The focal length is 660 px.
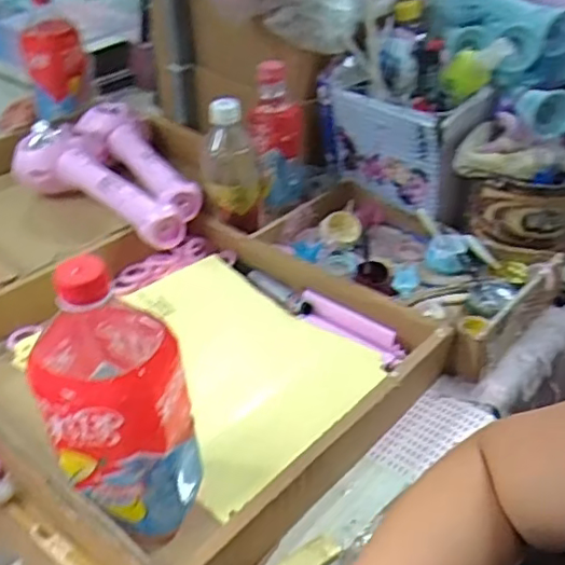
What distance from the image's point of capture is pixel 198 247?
0.791m

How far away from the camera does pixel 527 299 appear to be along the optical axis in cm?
65.7

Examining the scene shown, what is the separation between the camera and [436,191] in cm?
78.1

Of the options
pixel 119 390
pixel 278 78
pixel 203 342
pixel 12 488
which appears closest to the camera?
pixel 119 390

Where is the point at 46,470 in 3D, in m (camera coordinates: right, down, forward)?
(-0.171, 0.137, 0.473)

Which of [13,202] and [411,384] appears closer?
[411,384]

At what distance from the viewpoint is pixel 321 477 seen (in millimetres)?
509

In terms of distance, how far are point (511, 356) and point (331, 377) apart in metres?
0.177

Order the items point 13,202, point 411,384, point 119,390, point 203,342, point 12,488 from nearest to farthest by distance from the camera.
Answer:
point 119,390 → point 12,488 → point 411,384 → point 203,342 → point 13,202

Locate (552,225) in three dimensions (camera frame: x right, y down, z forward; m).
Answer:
(0.300, -0.063, 0.734)

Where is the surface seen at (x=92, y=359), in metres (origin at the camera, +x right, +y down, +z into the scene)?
(-0.140, 0.057, 0.481)

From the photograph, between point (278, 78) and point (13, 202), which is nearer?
point (278, 78)

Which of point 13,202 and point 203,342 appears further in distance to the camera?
point 13,202

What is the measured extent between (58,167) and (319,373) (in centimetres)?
46.3

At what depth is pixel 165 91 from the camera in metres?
1.039

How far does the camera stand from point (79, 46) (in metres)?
1.078

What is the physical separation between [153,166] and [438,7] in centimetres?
42.7

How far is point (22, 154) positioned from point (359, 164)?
446 millimetres

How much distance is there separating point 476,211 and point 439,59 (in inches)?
7.28

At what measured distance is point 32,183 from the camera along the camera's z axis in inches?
34.27

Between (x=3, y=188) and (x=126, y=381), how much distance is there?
58.8cm

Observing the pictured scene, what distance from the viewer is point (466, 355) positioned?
2.025 feet

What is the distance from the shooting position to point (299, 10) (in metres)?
0.778
